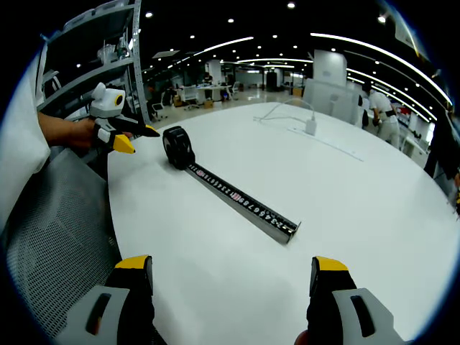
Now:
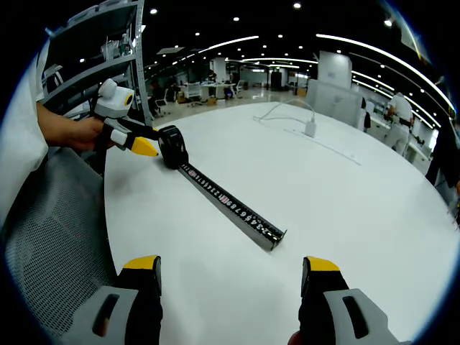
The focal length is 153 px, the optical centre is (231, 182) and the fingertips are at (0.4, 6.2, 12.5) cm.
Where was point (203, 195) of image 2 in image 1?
[213, 194]
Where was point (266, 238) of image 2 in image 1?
[281, 231]
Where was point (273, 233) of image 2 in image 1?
[288, 226]
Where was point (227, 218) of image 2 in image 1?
[240, 215]
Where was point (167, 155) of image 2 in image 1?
[173, 156]
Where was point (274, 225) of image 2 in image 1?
[288, 219]
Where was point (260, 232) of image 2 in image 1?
[275, 226]
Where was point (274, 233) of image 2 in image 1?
[289, 226]
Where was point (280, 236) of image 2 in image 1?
[295, 229]
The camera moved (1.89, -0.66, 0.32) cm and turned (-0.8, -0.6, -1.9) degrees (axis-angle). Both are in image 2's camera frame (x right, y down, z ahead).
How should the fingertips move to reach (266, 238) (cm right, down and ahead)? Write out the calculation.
Same point in image 1: (281, 231)
Lens distortion: too large to triangulate
Depth by eye ≈ 16.8 cm
Right of the camera ≈ 4.1 cm
Down from the camera ≈ 6.6 cm
Offset = (right, down, depth) - fingertips = (4.1, 6.6, 16.8) - (0.4, 6.2, 12.5) = (3.7, 0.4, 4.3) cm
Would closing now pinch that exact spot? no
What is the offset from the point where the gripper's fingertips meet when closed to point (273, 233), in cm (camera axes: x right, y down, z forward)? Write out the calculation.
Same point in image 1: (288, 226)
Lens distortion: too large to triangulate
Depth by eye ≈ 17.2 cm
Right of the camera ≈ 5.0 cm
Down from the camera ≈ 6.2 cm
Offset = (right, down, depth) - fingertips = (5.0, 6.2, 17.2) - (0.4, 6.2, 12.5) = (4.6, 0.0, 4.7) cm
Would closing now pinch that exact spot? no
